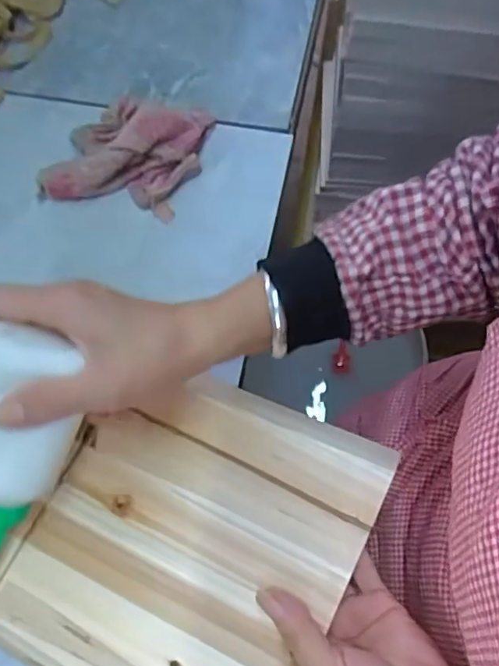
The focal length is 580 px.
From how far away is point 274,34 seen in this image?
568mm

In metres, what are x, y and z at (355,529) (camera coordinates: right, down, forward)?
(0.072, 0.131, 0.369)

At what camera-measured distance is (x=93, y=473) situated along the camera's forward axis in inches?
15.73

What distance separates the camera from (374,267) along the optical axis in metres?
0.341

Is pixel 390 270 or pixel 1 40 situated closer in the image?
pixel 390 270

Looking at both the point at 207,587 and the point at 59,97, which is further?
the point at 59,97

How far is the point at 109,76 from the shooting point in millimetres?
552

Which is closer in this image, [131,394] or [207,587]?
[131,394]

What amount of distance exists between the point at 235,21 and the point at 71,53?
0.152 metres

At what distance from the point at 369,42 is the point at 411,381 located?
29.7 centimetres

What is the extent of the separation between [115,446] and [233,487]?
0.086 m

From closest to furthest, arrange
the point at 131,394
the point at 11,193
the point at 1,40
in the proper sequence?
the point at 131,394 < the point at 11,193 < the point at 1,40

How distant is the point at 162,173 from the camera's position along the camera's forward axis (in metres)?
0.491

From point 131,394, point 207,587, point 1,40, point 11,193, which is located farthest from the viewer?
point 1,40

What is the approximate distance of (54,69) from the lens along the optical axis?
0.557 m

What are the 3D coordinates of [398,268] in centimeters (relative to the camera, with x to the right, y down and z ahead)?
(9.0, -3.6, 34.3)

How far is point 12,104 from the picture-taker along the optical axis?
548mm

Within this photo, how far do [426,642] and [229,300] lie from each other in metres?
0.242

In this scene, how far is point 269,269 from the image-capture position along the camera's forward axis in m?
0.356

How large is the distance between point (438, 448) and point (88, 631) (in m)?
0.282

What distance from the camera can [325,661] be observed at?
0.326 meters

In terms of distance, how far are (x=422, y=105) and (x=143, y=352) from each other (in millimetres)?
395

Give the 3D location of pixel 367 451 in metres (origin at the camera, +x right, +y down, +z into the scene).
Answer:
(0.084, 0.084, 0.394)
